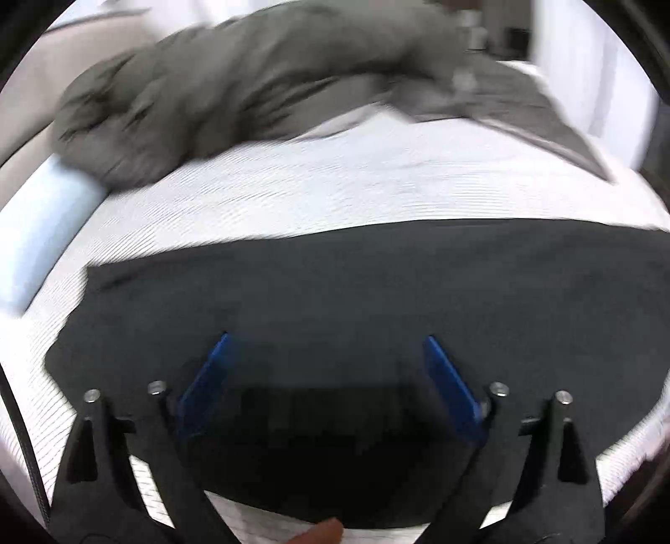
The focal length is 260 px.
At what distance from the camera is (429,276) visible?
20.1cm

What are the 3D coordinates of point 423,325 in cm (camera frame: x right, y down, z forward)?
(6.6, 3.7, 17.0)

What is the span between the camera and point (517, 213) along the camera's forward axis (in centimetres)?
29.8

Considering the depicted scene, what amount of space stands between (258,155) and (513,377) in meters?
0.496

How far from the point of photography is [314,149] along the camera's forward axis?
0.451m

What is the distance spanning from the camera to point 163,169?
0.428m

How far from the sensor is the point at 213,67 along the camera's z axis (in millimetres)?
371

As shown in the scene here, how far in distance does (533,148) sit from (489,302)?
55.0 centimetres

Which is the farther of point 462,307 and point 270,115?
point 270,115

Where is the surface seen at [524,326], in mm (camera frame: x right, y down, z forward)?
(150, 42, 155)

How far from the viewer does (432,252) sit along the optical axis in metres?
0.220

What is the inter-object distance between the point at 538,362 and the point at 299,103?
573 millimetres

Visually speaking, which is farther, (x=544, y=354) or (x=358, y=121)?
(x=358, y=121)

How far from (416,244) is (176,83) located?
1.870 feet

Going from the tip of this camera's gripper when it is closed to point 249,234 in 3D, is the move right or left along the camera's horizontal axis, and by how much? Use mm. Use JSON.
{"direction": "left", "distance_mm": 96}

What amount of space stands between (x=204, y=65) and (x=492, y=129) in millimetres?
676

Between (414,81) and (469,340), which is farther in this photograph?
(414,81)

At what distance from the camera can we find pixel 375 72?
1.652ft

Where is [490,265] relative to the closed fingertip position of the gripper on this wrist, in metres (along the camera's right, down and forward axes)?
(0.148, -0.041, 0.074)

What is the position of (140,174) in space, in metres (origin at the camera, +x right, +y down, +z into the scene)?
(-0.403, -0.209, 0.421)

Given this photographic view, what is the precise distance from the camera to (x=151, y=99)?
14.97 inches

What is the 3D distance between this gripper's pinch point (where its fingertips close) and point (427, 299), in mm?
93

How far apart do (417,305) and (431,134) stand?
1.432 feet

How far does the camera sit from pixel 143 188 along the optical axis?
1.406 ft
